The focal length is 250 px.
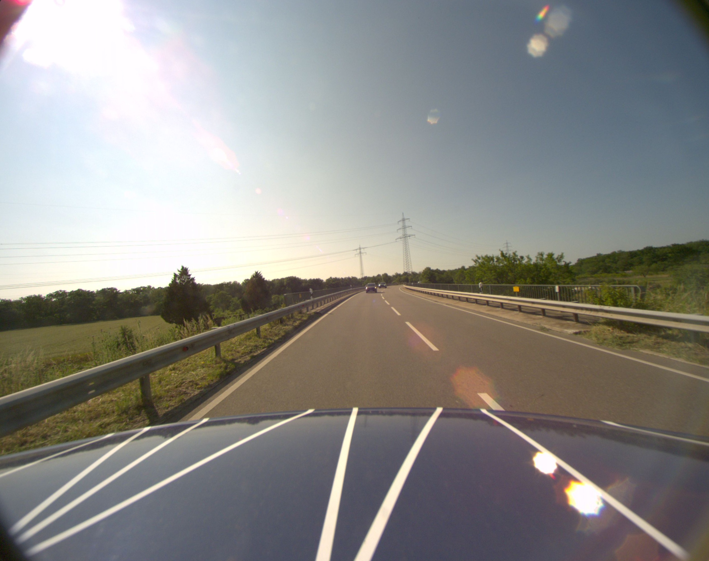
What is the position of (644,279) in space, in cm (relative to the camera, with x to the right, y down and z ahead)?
(6904, -98, 5958)

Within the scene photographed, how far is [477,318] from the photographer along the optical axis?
10.5 metres

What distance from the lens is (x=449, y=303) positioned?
1649cm

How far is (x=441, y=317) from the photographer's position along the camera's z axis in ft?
36.4

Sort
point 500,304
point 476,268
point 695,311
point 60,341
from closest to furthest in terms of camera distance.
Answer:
point 695,311, point 500,304, point 476,268, point 60,341

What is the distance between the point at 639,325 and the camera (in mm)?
5302

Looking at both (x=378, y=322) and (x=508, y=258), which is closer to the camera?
(x=378, y=322)

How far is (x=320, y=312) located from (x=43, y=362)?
48.3 m

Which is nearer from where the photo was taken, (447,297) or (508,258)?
(447,297)

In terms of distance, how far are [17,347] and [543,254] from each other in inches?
3731

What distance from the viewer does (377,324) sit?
9661 millimetres

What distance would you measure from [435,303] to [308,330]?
1166cm

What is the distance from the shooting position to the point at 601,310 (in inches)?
261

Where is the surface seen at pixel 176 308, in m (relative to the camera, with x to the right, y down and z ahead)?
(-36.42, 5.00, 50.64)

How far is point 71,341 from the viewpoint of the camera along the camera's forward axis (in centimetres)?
5409

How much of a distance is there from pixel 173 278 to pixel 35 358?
21985 millimetres

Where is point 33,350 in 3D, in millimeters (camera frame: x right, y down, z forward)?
(-60666, 12539, 46807)

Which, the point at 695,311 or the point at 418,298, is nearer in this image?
the point at 695,311

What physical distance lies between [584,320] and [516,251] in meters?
21.7

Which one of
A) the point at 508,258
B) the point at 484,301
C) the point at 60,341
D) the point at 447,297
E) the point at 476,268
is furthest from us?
the point at 60,341

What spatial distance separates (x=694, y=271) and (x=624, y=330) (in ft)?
259

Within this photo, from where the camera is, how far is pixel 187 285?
5297 centimetres

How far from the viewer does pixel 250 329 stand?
6.25m
